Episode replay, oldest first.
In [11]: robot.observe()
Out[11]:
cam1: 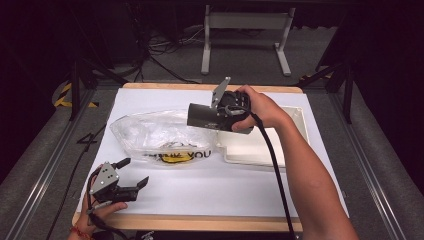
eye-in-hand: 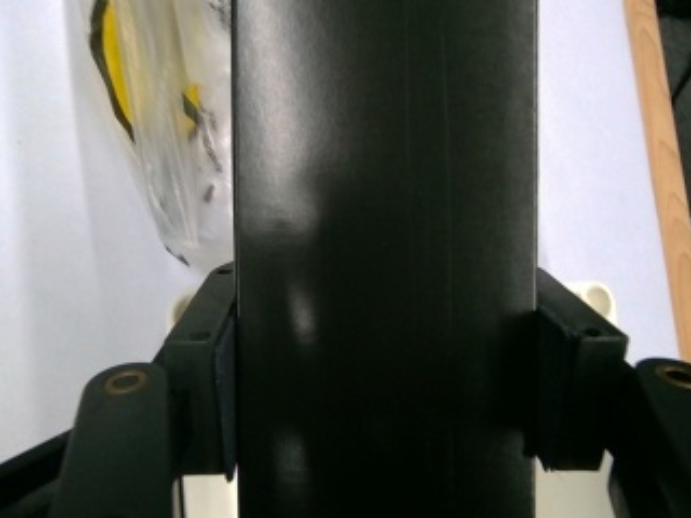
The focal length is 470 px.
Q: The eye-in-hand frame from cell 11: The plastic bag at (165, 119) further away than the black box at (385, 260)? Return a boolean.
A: true
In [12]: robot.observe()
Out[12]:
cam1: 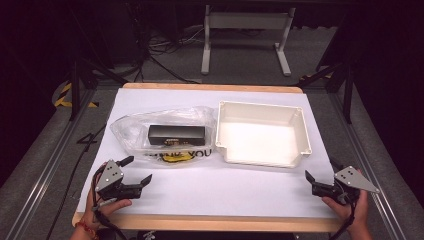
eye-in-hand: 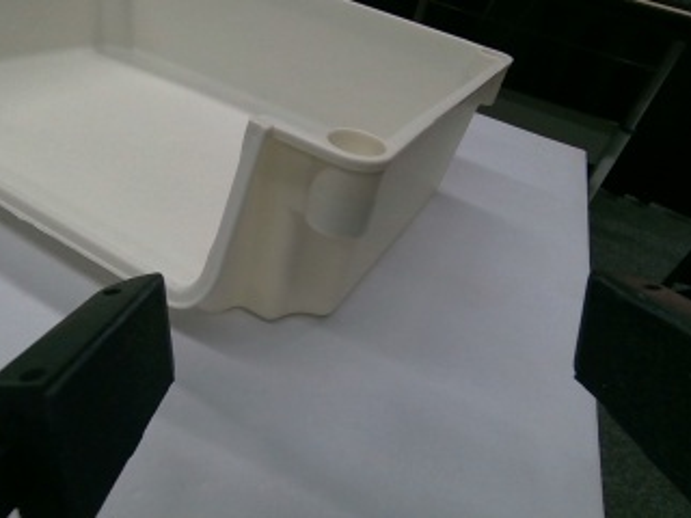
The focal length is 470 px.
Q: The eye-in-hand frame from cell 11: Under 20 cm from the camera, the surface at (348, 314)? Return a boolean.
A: true
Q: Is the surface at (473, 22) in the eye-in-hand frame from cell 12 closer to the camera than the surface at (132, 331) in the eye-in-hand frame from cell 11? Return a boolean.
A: false
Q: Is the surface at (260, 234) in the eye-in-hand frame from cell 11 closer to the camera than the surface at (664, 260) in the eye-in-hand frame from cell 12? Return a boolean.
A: true
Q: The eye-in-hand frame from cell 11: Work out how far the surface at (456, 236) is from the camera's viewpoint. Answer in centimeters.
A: 7.8 cm
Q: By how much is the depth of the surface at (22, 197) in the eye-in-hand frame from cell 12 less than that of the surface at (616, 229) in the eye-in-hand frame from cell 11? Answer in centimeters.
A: 16.4 cm
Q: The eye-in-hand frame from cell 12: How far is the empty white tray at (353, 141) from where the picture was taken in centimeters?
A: 12.5 cm
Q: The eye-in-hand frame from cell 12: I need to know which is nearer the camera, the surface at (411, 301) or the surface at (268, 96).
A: the surface at (411, 301)
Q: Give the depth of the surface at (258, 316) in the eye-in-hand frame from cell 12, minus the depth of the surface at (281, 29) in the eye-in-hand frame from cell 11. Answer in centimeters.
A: 10.0 cm
